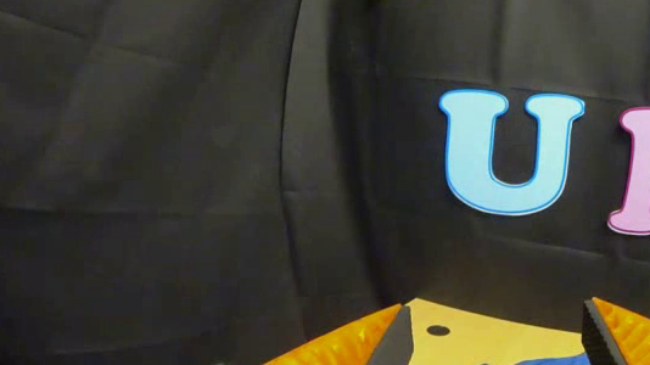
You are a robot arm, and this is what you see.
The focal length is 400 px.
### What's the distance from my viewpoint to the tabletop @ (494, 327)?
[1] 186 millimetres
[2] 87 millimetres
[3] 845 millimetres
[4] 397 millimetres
[3]

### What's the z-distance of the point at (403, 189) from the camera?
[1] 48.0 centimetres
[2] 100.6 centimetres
[2]

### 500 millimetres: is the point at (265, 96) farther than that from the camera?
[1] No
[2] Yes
[2]

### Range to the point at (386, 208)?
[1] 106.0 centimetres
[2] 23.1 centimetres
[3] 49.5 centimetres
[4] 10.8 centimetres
[1]

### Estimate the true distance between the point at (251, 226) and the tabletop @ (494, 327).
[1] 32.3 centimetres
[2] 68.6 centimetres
[2]

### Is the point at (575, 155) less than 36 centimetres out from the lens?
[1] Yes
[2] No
[2]

